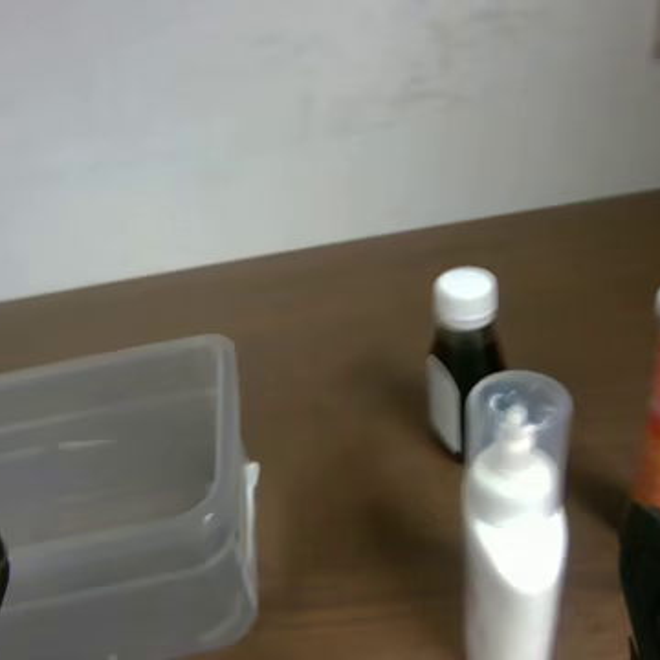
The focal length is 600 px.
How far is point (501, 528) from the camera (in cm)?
18.6
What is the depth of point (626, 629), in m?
0.085
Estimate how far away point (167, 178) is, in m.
0.593
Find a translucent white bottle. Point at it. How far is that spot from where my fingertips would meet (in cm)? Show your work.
Where the fingertips would meet: at (286, 546), depth: about 9.5 cm
Translucent white bottle: at (516, 516), depth: about 18.3 cm
Forward = object depth - fingertip depth = 18.3 - 9.5 = 8.8 cm
Right of the fingertips: about 7.1 cm
Down from the fingertips: about 2.3 cm
Total distance = sqrt(forward^2 + right^2 + down^2) = sqrt(8.8^2 + 7.1^2 + 2.3^2) = 11.5 cm
